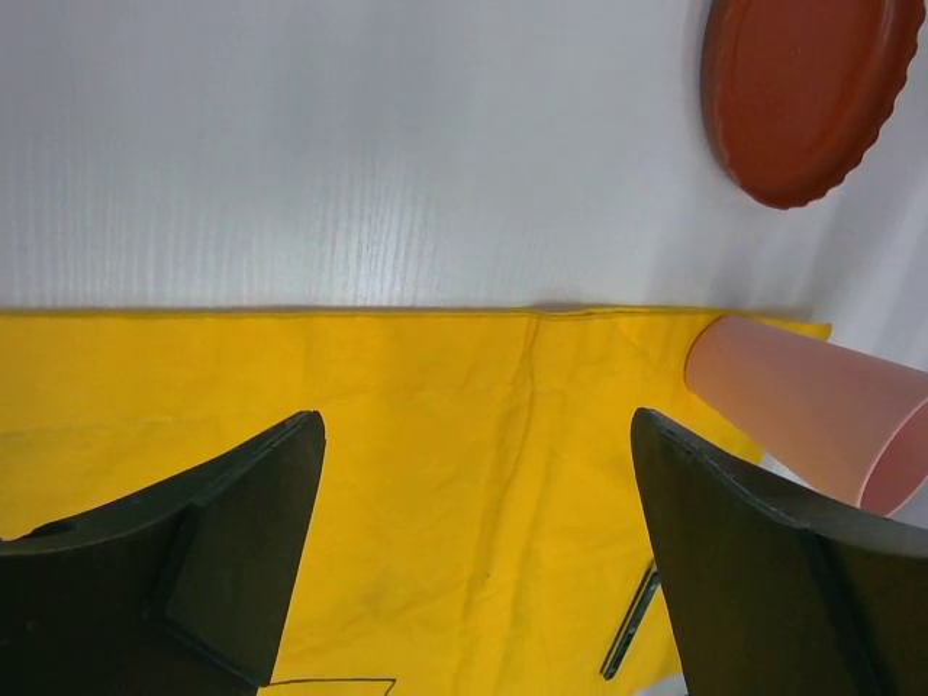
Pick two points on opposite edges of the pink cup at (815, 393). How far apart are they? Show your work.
Actual size ≈ 7.1 cm
Edges: (792, 468), (830, 345)
Size in pixels = √((830 − 792)² + (468 − 345)²) = 129 px
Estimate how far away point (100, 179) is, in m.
0.185
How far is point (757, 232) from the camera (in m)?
0.363
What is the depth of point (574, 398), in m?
0.332
